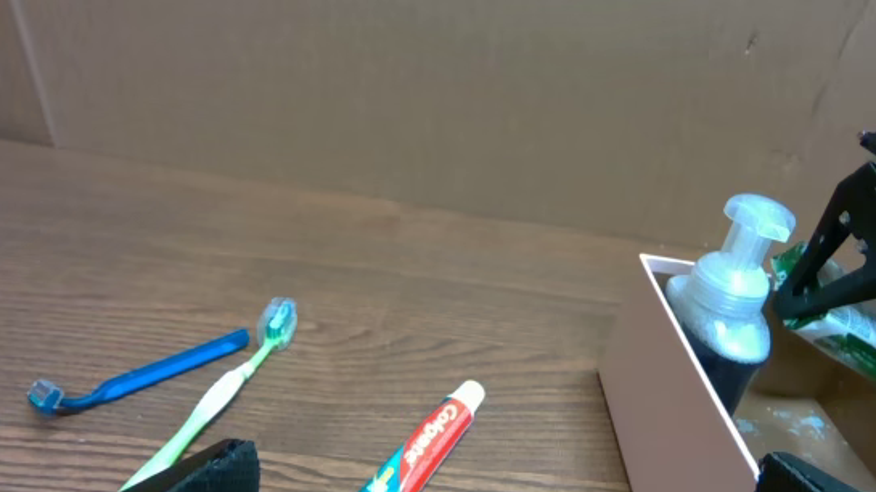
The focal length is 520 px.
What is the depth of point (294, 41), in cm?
50.3
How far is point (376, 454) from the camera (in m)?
0.30
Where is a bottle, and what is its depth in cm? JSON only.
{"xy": [716, 295], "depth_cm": 27.8}
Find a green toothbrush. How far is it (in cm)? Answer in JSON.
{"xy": [275, 327], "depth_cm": 34.8}
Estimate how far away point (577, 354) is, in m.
0.41
